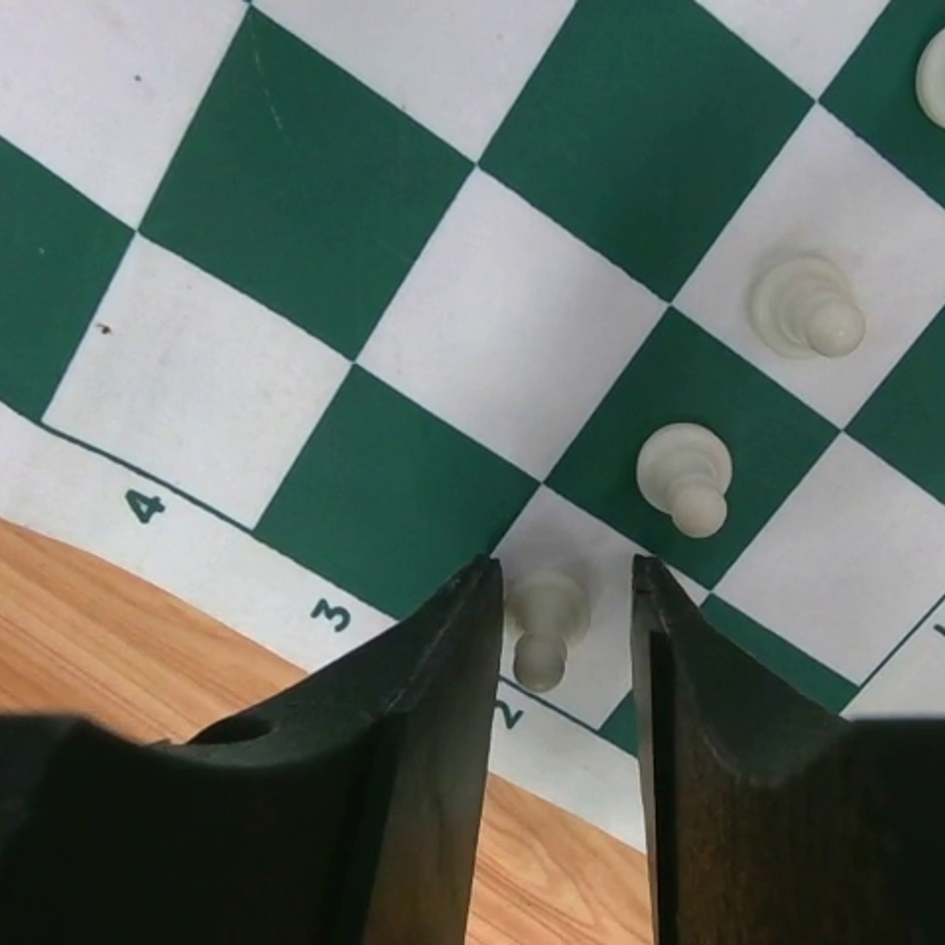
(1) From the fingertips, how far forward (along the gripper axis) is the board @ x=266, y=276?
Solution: 1.0 in
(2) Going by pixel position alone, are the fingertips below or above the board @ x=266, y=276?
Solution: below
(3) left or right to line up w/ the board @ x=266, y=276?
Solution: left
